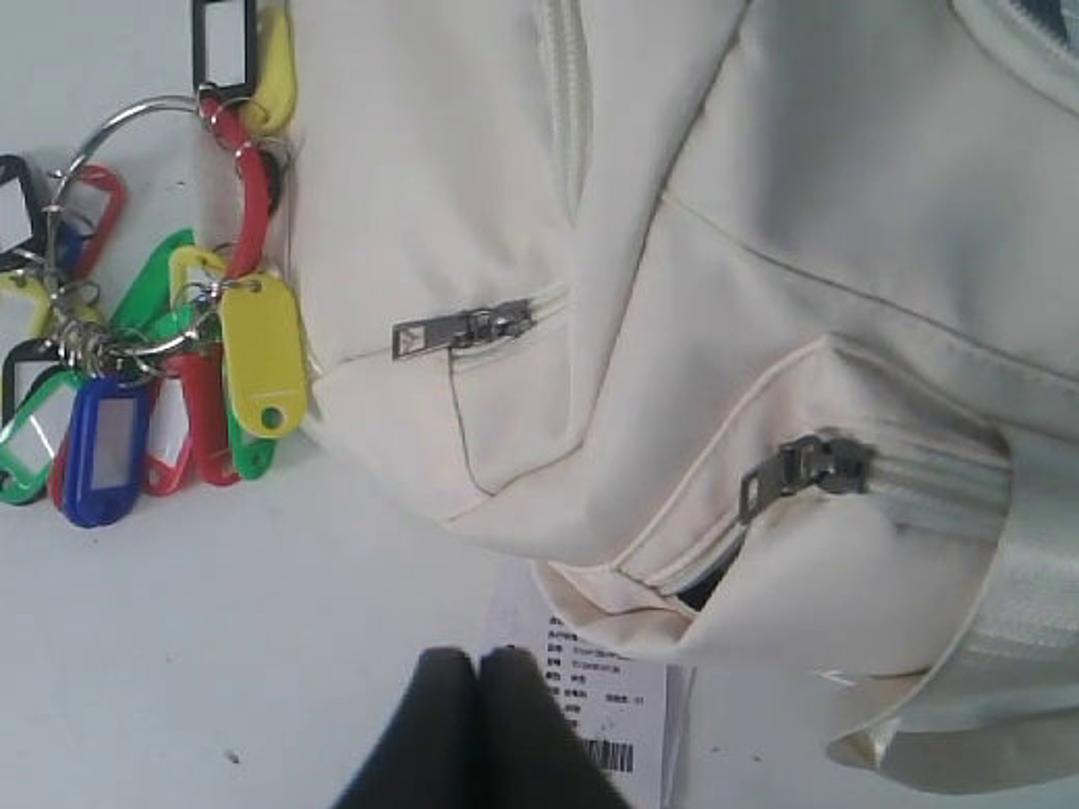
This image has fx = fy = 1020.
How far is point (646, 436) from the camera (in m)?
0.204
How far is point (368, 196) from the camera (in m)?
0.287
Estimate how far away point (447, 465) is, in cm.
25.7
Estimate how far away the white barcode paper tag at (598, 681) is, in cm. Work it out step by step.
Physical size ≈ 7.4 cm
Edges: (501, 574), (664, 753)
Size in pixels = sqrt((664 - 501)^2 + (753 - 574)^2) = 242 px
Depth = focal length * physical size / size in pixels = 1020 * 7.4 / 242 = 31.2 cm
